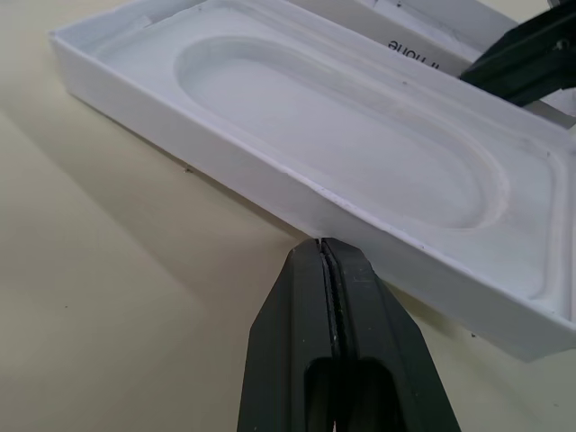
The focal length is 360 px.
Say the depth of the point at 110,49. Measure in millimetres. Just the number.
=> 122
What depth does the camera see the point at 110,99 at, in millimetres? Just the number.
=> 111
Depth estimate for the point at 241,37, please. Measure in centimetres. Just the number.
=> 15.0
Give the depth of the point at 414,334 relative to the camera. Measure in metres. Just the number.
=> 0.063
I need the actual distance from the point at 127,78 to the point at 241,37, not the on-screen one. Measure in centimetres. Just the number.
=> 6.3
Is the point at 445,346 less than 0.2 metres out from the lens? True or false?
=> true
